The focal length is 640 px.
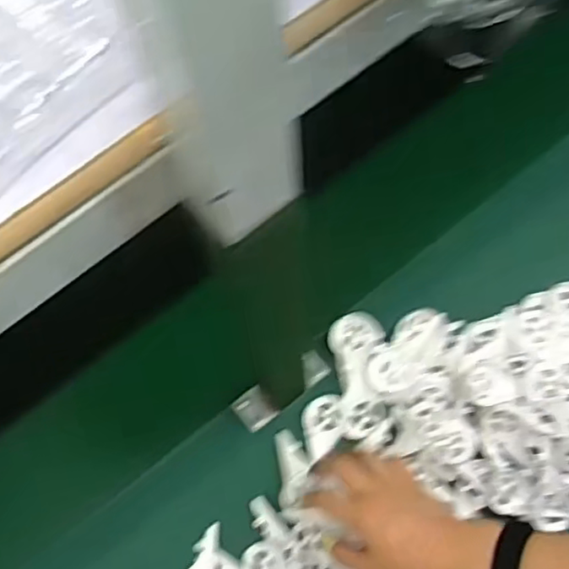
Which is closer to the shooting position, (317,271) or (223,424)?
(223,424)

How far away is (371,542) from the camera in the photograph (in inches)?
19.08

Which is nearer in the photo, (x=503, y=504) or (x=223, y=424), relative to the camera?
(x=503, y=504)

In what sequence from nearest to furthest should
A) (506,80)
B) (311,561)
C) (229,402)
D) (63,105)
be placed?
(63,105)
(311,561)
(229,402)
(506,80)

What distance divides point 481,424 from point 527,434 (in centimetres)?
4.7

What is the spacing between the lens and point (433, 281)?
0.923 m

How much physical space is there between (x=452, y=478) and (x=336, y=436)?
12.6 centimetres

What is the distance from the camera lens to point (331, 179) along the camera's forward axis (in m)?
0.861

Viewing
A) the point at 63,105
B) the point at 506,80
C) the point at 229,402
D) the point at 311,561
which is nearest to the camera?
the point at 63,105

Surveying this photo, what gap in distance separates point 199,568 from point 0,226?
0.465 meters

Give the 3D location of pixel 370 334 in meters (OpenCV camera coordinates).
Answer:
(0.093, 0.056, 0.694)

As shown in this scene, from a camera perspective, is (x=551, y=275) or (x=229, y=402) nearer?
(x=229, y=402)

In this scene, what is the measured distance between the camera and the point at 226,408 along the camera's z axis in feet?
2.255

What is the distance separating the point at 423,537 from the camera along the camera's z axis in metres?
0.476

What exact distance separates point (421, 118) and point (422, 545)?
21.38 inches

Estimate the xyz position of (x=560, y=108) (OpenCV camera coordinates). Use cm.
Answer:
(34.1, -21.3, 82.4)

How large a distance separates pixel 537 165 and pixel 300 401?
44.6 centimetres

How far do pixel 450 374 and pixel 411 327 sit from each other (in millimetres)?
63

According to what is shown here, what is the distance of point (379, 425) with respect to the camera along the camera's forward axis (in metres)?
0.664

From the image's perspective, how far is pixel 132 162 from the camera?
0.942 feet

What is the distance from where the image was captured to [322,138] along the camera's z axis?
0.832 m

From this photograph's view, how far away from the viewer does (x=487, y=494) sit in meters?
0.610

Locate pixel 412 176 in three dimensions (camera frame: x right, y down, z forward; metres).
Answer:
(0.169, -0.139, 0.869)
